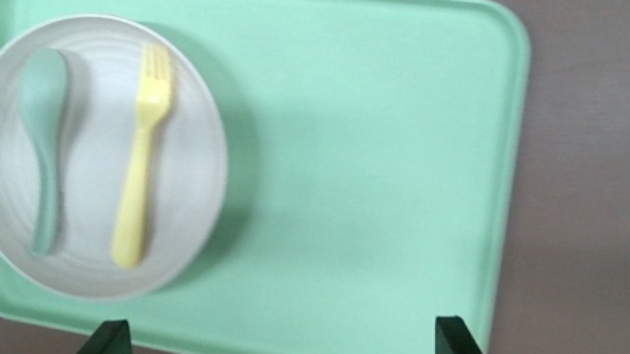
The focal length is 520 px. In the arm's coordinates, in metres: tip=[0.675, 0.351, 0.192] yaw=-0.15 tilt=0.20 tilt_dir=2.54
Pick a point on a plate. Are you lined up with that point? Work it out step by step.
Plate: at (99, 46)
Going straight down, the gripper lands at: (350, 218)
Gap right in the picture ~ -0.175 m
Gap up in the picture ~ 0.121 m
Picture right, in the arm's axes = (cos(yaw), sin(yaw)) = (cos(-0.15), sin(-0.15)) = (0.989, -0.149)
Picture up, in the arm's axes = (-sin(yaw), cos(yaw)) = (0.149, 0.989)
Move = gap right * picture right + gap up * picture up = -0.175 * (0.989, -0.149) + 0.121 * (0.149, 0.989) = (-0.155, 0.146) m
Goal = tip + move = (0.675, 0.351) + (-0.155, 0.146) = (0.520, 0.497) m
Distance to move = sqrt((-0.155)**2 + 0.146**2) = 0.213 m
Lined up (within 0.02 m)? 0.213 >= 0.02, so no
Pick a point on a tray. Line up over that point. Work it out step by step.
Tray: at (370, 103)
Going straight down, the gripper lands at: (350, 218)
Gap right in the picture ~ 0.016 m
Gap up in the picture ~ 0.077 m
Picture right, in the arm's axes = (cos(yaw), sin(yaw)) = (cos(-0.15), sin(-0.15)) = (0.989, -0.149)
Picture up, in the arm's axes = (-sin(yaw), cos(yaw)) = (0.149, 0.989)
Move = gap right * picture right + gap up * picture up = 0.016 * (0.989, -0.149) + 0.077 * (0.149, 0.989) = (0.027, 0.074) m
Goal = tip + move = (0.675, 0.351) + (0.027, 0.074) = (0.702, 0.425) m
Distance to move = sqrt(0.027**2 + 0.074**2) = 0.079 m
Lined up to begin with (within 0.02 m)? 0.079 >= 0.02, so no
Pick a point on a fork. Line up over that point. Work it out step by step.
Fork: at (156, 90)
Going straight down, the gripper lands at: (350, 218)
Gap right in the picture ~ -0.131 m
Gap up in the picture ~ 0.088 m
Picture right, in the arm's axes = (cos(yaw), sin(yaw)) = (cos(-0.15), sin(-0.15)) = (0.989, -0.149)
Picture up, in the arm's axes = (-sin(yaw), cos(yaw)) = (0.149, 0.989)
Move = gap right * picture right + gap up * picture up = -0.131 * (0.989, -0.149) + 0.088 * (0.149, 0.989) = (-0.116, 0.107) m
Goal = tip + move = (0.675, 0.351) + (-0.116, 0.107) = (0.559, 0.458) m
Distance to move = sqrt((-0.116)**2 + 0.107**2) = 0.158 m
Lined up to begin with (within 0.02 m)? 0.158 >= 0.02, so no
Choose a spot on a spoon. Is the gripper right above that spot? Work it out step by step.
Spoon: at (43, 86)
Going straight down, the gripper lands at: (350, 218)
Gap right in the picture ~ -0.207 m
Gap up in the picture ~ 0.093 m
Picture right, in the arm's axes = (cos(yaw), sin(yaw)) = (cos(-0.15), sin(-0.15)) = (0.989, -0.149)
Picture up, in the arm's axes = (-sin(yaw), cos(yaw)) = (0.149, 0.989)
Move = gap right * picture right + gap up * picture up = -0.207 * (0.989, -0.149) + 0.093 * (0.149, 0.989) = (-0.191, 0.123) m
Goal = tip + move = (0.675, 0.351) + (-0.191, 0.123) = (0.484, 0.474) m
Distance to move = sqrt((-0.191)**2 + 0.123**2) = 0.227 m
Lined up (within 0.02 m)? 0.227 >= 0.02, so no
